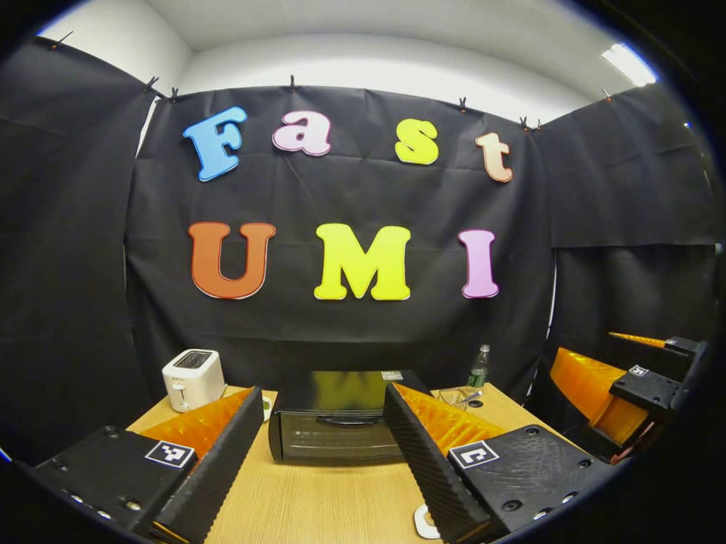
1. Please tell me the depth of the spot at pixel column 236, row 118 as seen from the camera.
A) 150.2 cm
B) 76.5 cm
B
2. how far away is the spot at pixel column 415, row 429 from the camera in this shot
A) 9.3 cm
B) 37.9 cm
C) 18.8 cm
A
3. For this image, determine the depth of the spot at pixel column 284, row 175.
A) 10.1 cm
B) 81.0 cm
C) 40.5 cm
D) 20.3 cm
B
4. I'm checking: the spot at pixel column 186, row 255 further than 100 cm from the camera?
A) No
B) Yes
A
